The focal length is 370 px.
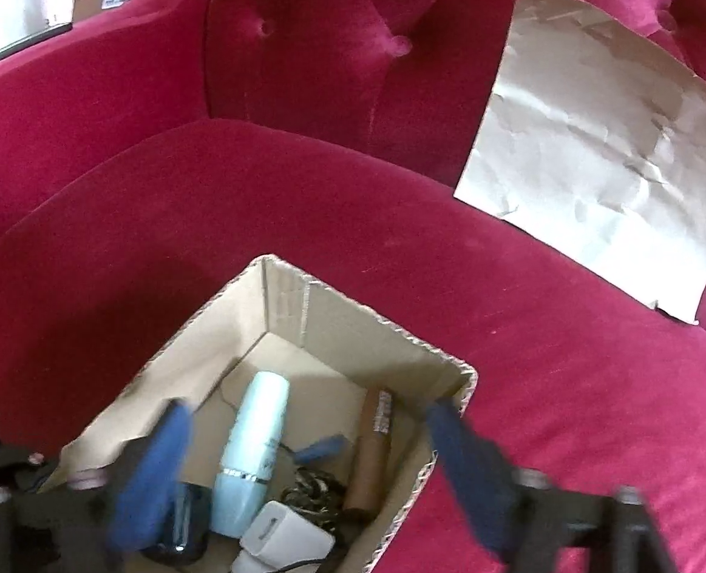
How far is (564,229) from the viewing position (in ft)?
1.076

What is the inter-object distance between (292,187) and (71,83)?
306mm

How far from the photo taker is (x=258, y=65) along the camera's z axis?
42.2 cm

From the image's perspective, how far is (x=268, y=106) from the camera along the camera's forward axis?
0.450m

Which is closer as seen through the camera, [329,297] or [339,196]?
[329,297]

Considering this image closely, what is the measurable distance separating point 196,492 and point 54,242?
29.1 centimetres

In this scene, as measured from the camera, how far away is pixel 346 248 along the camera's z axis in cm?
29.8

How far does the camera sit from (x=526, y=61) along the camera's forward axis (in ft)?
0.885

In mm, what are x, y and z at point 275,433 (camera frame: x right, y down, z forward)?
(-38, 74, 175)

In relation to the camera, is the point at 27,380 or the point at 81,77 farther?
the point at 81,77

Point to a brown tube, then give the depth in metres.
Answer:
[371,459], 0.167 metres

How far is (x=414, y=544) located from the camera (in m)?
0.162

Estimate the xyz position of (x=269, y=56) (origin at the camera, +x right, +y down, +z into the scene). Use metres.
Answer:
(-0.100, -0.300, 0.410)

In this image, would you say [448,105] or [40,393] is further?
[448,105]

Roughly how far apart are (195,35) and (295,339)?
1.550 ft

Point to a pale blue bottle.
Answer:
(253, 459)

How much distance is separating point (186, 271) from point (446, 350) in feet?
0.653

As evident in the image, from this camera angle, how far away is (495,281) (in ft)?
0.951

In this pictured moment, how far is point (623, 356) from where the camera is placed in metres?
0.249
